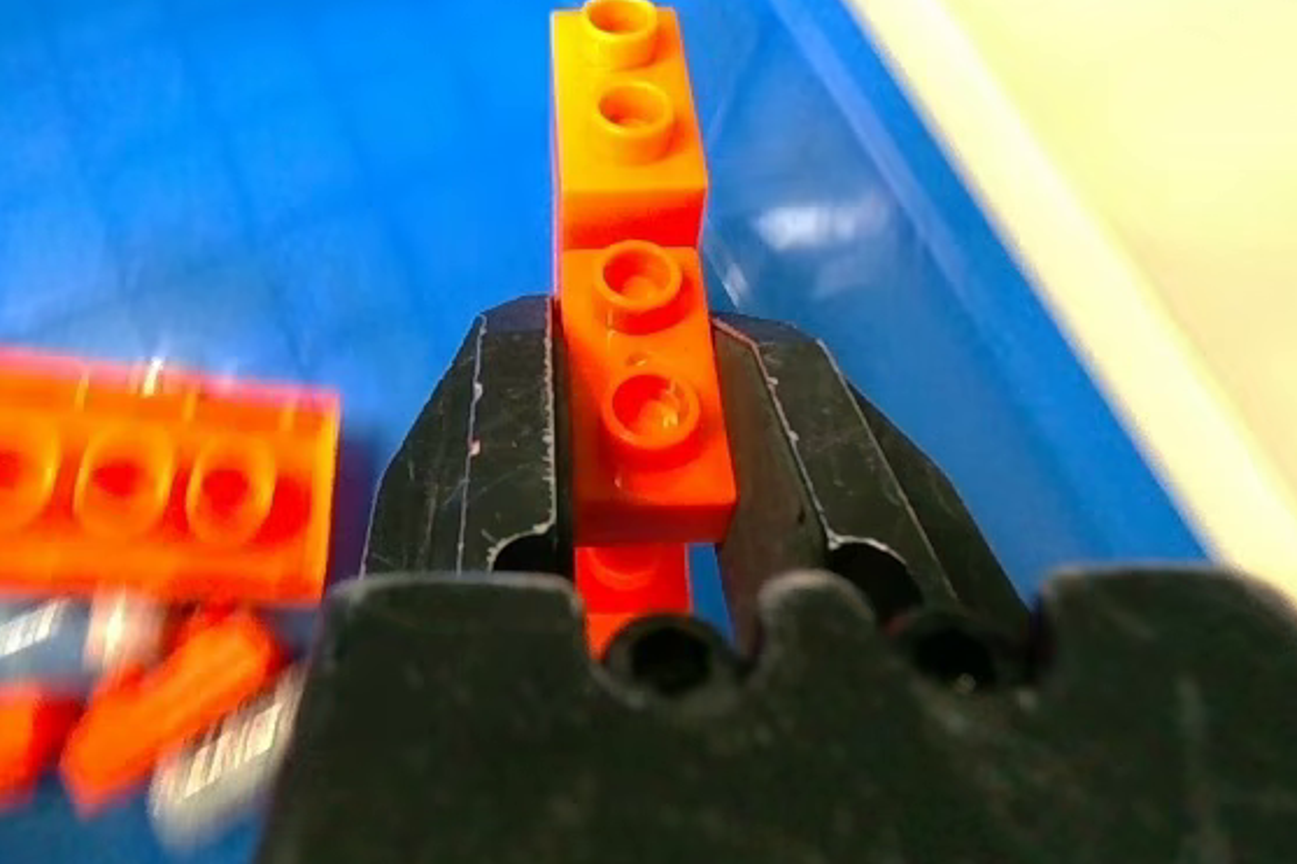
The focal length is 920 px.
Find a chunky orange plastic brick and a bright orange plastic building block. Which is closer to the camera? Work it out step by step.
Chunky orange plastic brick: at (632, 168), depth ≈ 10.5 cm
Bright orange plastic building block: at (140, 720), depth ≈ 13.1 cm
Compare the depths: 10.5 < 13.1
Closer to the camera: chunky orange plastic brick
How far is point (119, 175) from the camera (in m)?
0.18
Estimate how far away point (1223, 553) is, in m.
0.17
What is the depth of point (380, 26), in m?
0.20
